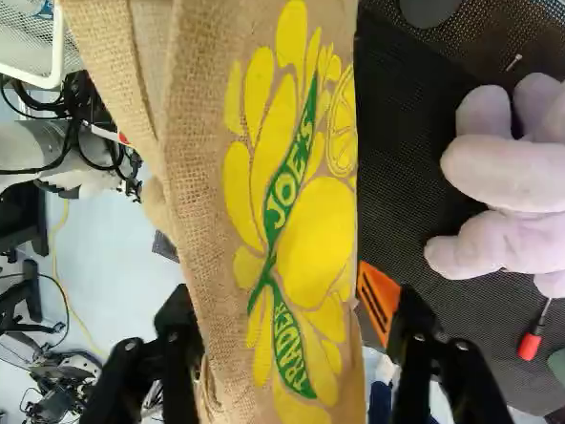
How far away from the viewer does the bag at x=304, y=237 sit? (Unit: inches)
10 in
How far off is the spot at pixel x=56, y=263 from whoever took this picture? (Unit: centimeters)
139 cm
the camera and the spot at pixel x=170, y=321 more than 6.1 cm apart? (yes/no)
Yes
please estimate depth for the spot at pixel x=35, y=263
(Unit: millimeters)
1403 mm
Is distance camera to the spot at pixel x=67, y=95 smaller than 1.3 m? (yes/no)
Yes
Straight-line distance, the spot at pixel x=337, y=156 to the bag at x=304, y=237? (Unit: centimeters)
10 cm
